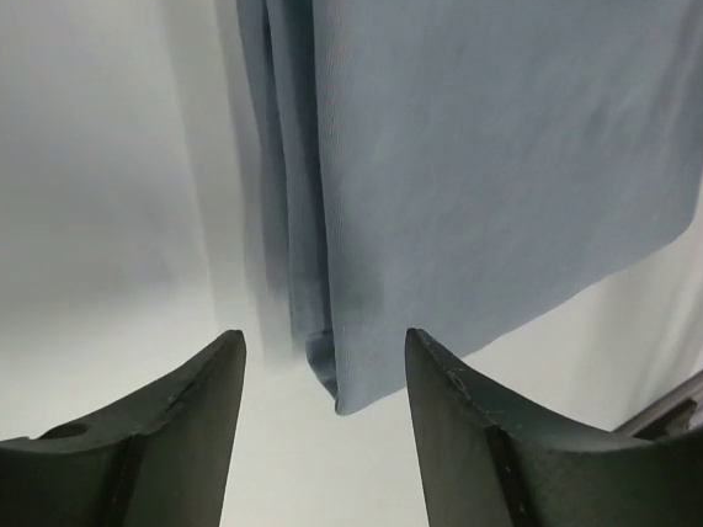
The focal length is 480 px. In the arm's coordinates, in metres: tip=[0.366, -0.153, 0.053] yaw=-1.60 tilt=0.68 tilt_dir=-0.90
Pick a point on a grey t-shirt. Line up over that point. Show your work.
Grey t-shirt: at (482, 149)
Where the gripper would land: (264, 289)
Error right in the picture: about 0.083 m
Error up in the picture: about 0.047 m
Picture right, in the arm's axes = (cos(yaw), sin(yaw)) = (cos(-1.60), sin(-1.60)) = (-0.029, -1.000)
Picture up, in the arm's axes = (-sin(yaw), cos(yaw)) = (1.000, -0.029)
Move = error right * picture right + error up * picture up = 0.083 * (-0.029, -1.000) + 0.047 * (1.000, -0.029) = (0.045, -0.084) m
New position = tip + move = (0.366, -0.153) + (0.045, -0.084) = (0.411, -0.237) m
Length of the move = sqrt(0.045^2 + (-0.084)^2) = 0.095 m
Lined up before the move (within 0.02 m)? 0.095 >= 0.02, so no
